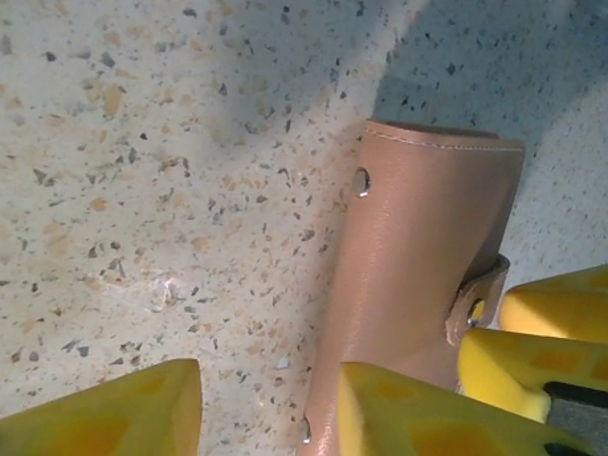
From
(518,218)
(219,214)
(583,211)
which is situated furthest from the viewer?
(583,211)

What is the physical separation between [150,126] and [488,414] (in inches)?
2.97

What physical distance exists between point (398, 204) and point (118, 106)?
69 mm

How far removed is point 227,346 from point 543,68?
0.520ft

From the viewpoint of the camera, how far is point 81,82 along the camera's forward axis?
0.285ft

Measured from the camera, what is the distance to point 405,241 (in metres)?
0.13

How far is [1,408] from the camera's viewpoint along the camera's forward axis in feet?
0.31

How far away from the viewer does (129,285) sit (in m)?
0.11

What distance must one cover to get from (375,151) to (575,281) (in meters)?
0.08

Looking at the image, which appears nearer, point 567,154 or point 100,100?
point 100,100

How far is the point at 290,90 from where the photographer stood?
0.12 metres

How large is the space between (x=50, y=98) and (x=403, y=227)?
85 millimetres

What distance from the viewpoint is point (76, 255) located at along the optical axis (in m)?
0.10

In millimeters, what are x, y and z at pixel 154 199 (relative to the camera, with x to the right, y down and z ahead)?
(-31, -6, 104)

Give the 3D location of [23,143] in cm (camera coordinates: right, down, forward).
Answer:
(-4.8, -1.4, 8.3)

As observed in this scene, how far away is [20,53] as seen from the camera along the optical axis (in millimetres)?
79

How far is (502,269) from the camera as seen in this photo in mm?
175

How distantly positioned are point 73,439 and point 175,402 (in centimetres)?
1.5

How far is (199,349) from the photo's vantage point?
12.5cm

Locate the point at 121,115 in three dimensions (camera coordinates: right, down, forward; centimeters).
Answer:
(-3.4, -2.1, 9.4)

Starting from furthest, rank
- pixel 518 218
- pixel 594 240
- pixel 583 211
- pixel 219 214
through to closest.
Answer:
pixel 594 240 → pixel 583 211 → pixel 518 218 → pixel 219 214

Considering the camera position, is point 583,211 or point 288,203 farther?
point 583,211
